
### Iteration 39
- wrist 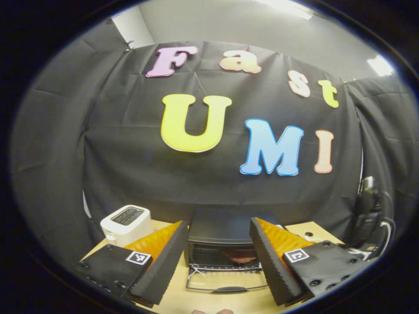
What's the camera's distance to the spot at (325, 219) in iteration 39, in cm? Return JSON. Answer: {"result_cm": 68.3}
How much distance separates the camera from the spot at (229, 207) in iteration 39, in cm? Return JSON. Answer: {"result_cm": 68.2}

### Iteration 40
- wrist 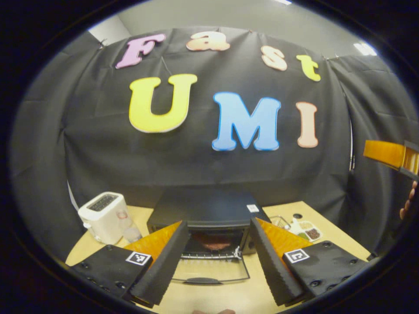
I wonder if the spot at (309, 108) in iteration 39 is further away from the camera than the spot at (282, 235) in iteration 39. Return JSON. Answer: {"result": true}
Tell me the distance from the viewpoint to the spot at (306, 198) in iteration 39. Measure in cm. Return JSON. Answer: {"result_cm": 68.7}
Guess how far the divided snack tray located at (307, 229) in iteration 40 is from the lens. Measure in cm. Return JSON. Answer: {"result_cm": 42.9}
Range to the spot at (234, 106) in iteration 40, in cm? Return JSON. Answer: {"result_cm": 62.5}
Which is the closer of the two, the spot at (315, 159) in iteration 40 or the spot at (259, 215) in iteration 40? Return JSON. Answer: {"result": "spot at (259, 215) in iteration 40"}
